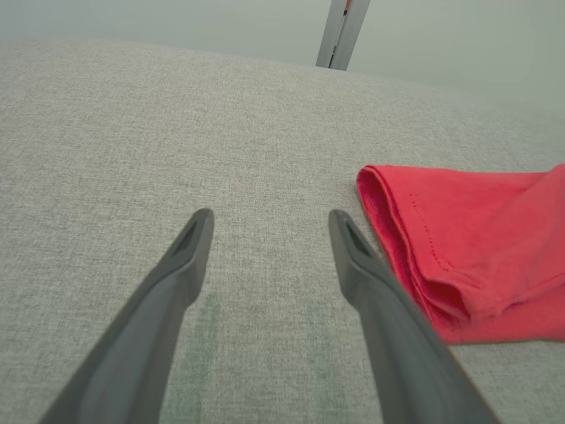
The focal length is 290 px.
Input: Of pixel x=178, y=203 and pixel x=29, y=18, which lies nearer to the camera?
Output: Checking pixel x=178, y=203 against pixel x=29, y=18, the one with less depth is pixel x=178, y=203.
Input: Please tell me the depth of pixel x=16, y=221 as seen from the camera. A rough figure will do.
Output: The distance between the lens and pixel x=16, y=221 is 0.14 m.
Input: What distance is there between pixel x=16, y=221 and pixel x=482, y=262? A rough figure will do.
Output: Measured point to point, pixel x=16, y=221 and pixel x=482, y=262 are 0.25 m apart.
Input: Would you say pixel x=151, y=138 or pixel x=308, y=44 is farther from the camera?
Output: In this photo, of pixel x=151, y=138 and pixel x=308, y=44, the more distant one is pixel x=308, y=44.
